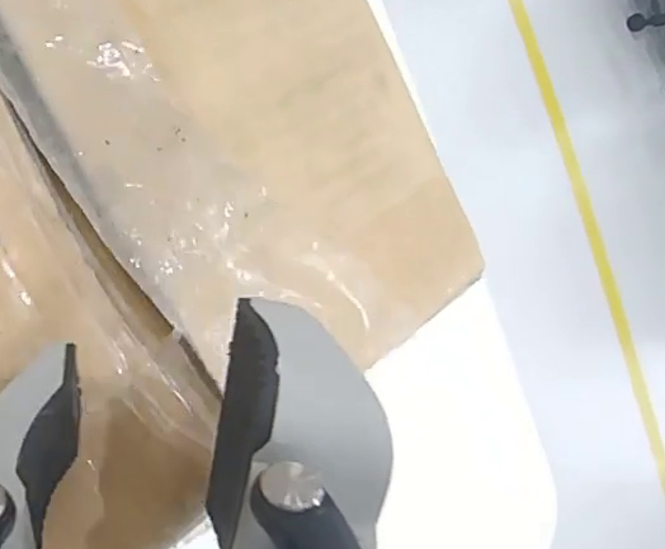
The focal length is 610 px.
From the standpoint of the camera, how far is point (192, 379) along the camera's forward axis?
0.140 metres

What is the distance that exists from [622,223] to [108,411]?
2.599 meters

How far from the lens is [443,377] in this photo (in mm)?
483

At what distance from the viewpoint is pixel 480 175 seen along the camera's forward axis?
6.100ft

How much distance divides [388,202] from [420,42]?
1669 millimetres

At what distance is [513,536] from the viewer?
0.511 m

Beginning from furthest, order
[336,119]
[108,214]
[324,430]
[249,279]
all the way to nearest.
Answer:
[336,119] → [249,279] → [108,214] → [324,430]

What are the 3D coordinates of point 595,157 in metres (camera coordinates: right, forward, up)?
(0.864, 2.421, 0.381)

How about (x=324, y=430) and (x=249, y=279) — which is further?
(x=249, y=279)

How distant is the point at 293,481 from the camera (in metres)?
0.081

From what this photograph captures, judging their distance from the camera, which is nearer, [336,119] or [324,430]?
[324,430]

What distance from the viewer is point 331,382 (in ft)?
0.327

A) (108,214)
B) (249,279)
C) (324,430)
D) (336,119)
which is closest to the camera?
(324,430)

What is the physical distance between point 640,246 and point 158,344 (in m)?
2.698

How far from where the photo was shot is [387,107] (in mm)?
216

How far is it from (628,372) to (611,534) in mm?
558

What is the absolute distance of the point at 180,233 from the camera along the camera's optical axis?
0.477 ft

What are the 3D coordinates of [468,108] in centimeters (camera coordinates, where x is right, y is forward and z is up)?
(34.7, 187.6, 44.1)

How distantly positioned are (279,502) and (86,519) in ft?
0.173

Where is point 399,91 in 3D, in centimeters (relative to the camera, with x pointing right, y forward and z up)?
(1.9, 22.2, 5.9)

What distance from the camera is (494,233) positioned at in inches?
73.19

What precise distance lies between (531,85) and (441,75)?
483 millimetres
